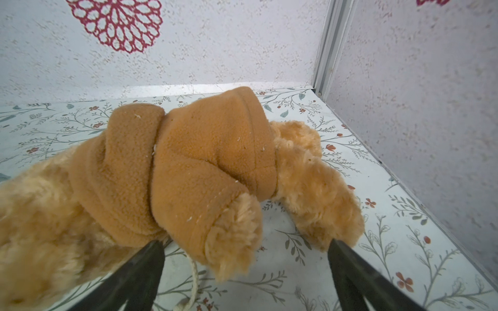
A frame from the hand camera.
With the gripper as reference, the brown plush toy at pixel x=188, y=161 sits to the left.
The depth at the brown plush toy at pixel x=188, y=161 is 0.116 meters.
